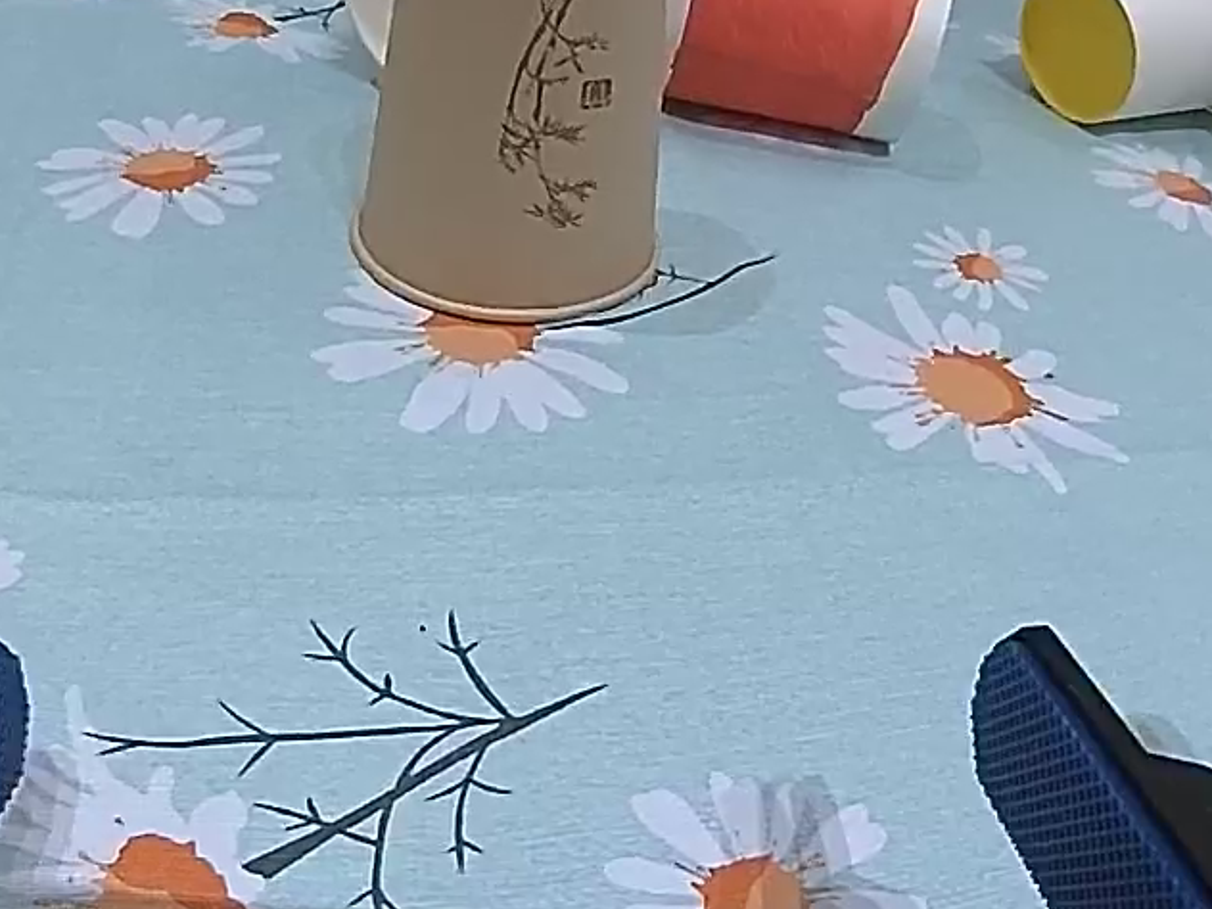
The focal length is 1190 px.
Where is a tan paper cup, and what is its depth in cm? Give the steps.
Pixel: (518, 83)
Opposite edges: (374, 84), (671, 76)
Apparent size = √((671 - 374)² + (84 - 76)²) = 297 px
Real size ≈ 5.9 cm
Depth = focal length · real size / apparent size = 1190 · 5.9 / 297 = 23.6 cm
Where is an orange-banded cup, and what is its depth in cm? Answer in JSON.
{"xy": [796, 4], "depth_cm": 29.7}
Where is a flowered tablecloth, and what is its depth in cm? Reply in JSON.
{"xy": [881, 595], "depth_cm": 18.4}
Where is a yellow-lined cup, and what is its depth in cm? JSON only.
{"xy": [1149, 23], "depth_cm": 33.2}
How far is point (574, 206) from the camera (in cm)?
23.2
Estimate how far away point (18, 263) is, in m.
0.24
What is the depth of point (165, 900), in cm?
13.1
